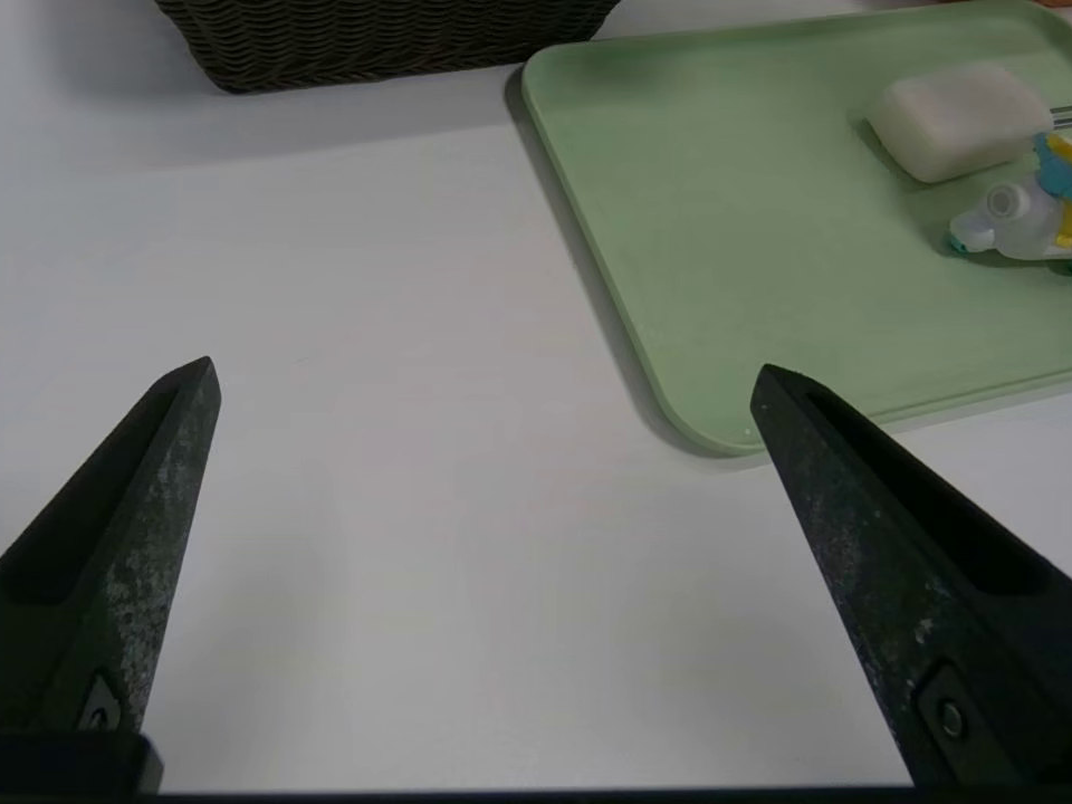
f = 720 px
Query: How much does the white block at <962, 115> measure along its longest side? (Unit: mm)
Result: 92
